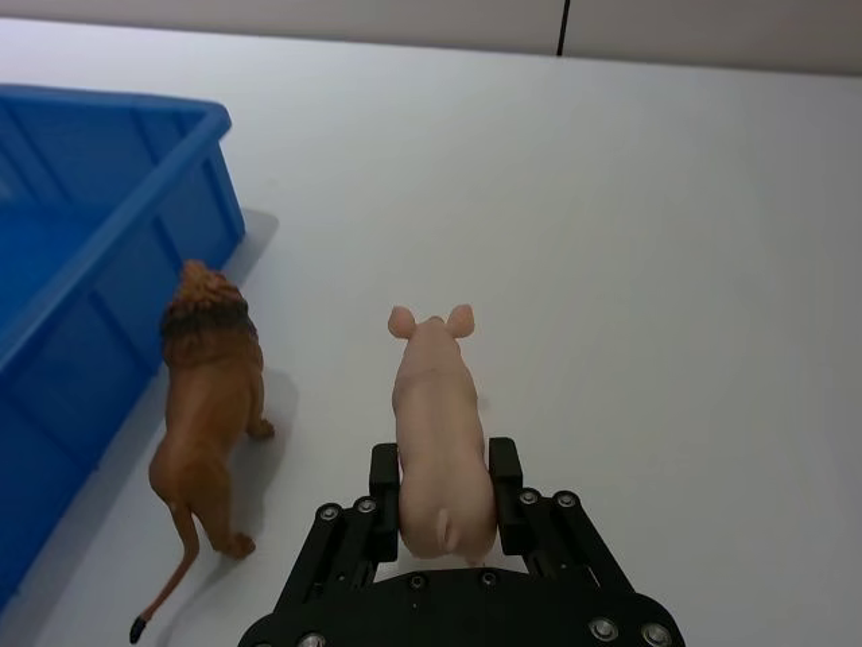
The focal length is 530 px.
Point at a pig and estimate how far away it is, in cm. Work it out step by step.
Position in the image: (434, 406)
Edge pixels: (396, 437), (483, 431)
Span in pixels = √((483 - 396)² + (437 - 431)²) = 87 px
Real span ≈ 2.7 cm
Distance = focal length · real span / span in pixels = 530 · 2.7 / 87 = 16.4 cm
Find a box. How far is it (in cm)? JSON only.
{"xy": [115, 289], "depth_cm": 20.7}
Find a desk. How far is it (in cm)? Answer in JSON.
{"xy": [660, 243], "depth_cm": 29.3}
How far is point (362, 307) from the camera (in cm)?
27.0
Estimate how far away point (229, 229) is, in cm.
28.9
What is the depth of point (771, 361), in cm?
24.1
